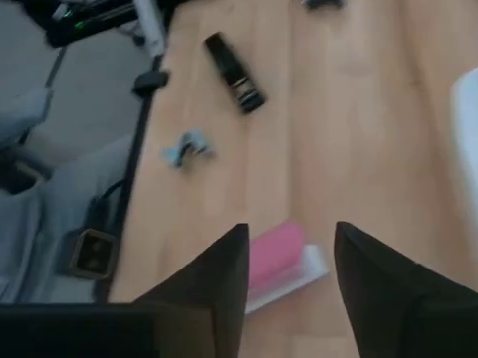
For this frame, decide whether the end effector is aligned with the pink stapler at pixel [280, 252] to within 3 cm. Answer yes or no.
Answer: No.
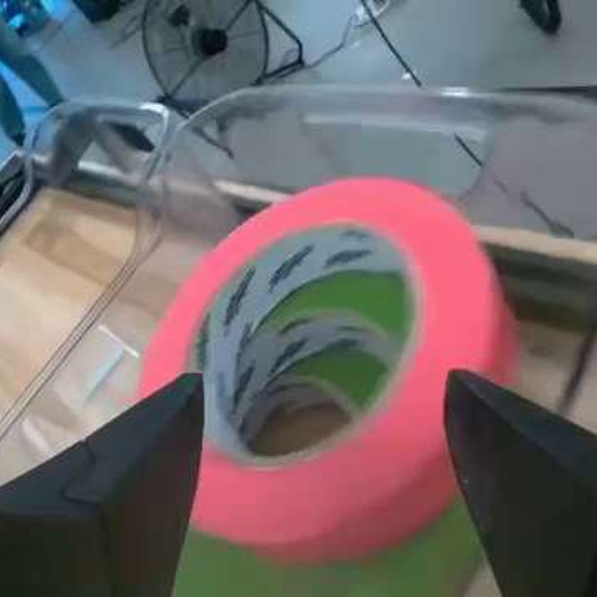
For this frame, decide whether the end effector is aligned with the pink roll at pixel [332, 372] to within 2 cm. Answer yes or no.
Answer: No.
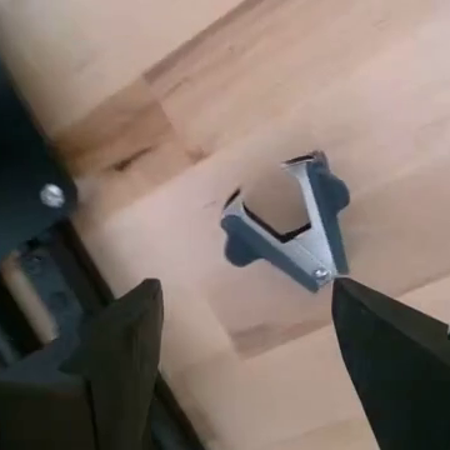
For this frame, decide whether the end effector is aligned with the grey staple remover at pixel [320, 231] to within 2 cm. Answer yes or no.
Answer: No.
